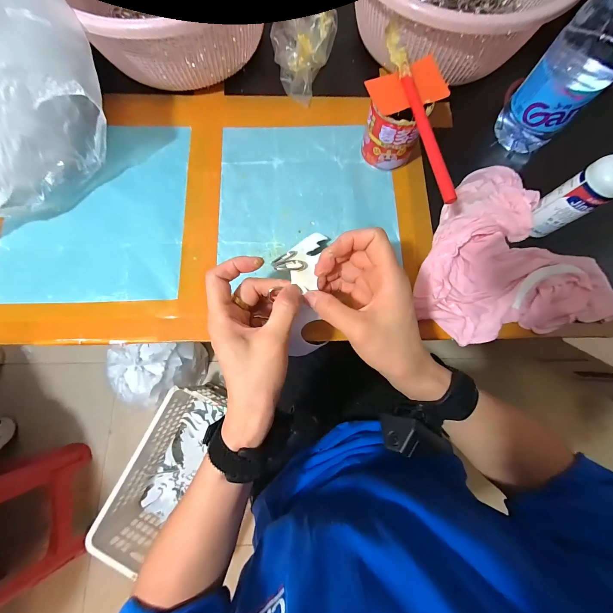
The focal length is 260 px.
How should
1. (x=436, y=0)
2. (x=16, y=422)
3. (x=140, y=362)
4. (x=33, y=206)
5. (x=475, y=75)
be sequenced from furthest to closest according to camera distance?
(x=16, y=422)
(x=140, y=362)
(x=436, y=0)
(x=475, y=75)
(x=33, y=206)

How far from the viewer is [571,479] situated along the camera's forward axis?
24.8 cm

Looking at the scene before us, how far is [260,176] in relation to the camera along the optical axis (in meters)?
0.34

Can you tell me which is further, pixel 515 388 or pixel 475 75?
pixel 515 388

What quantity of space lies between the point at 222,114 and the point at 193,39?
0.09 metres

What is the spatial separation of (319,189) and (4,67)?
30.2cm

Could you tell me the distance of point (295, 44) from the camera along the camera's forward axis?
1.103 ft

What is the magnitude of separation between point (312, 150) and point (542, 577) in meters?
0.45

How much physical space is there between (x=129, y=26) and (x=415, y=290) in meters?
0.44

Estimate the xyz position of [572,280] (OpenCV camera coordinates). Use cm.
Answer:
(29.5, -2.9, 29.2)

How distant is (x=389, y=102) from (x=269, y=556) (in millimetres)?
473

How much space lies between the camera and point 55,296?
0.30 metres

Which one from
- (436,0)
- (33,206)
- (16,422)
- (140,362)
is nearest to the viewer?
(33,206)

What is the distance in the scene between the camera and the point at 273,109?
361 mm

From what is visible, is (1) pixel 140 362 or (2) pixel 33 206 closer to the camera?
(2) pixel 33 206

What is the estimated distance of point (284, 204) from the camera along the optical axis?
329 mm

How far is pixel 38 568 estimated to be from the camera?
721 millimetres

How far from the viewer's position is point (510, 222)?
293mm

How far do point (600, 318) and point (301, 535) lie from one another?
1.296ft

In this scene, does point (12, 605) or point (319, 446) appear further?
point (12, 605)

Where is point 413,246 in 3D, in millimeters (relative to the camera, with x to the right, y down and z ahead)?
(130, -73, 319)

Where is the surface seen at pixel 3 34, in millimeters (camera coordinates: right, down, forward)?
(-273, -246, 237)

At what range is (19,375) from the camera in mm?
1036
